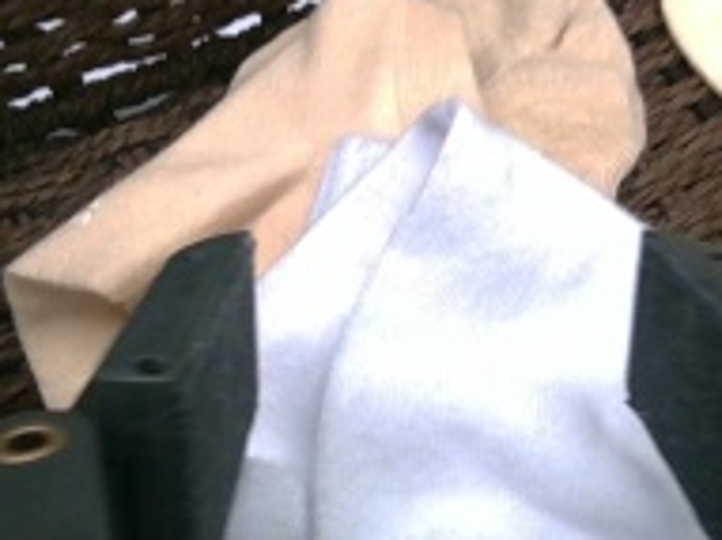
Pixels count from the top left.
[request] Identify the one closer to the camera: point [274, 156] or point [712, 81].
[reply] Point [274, 156]
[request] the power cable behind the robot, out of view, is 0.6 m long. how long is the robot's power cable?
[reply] the power cable is 0.6 m long.
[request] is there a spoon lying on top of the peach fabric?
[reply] no
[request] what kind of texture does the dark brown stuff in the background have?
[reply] woven, like wicker
[request] Along the viewing direction, how far away is the peach sock at [444, 62]?
[reply] 0.163 m
[request] which of point [300, 9] and point [410, 103] does the camera see from farther away
[reply] Point [300, 9]
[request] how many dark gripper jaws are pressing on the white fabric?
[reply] two jaws
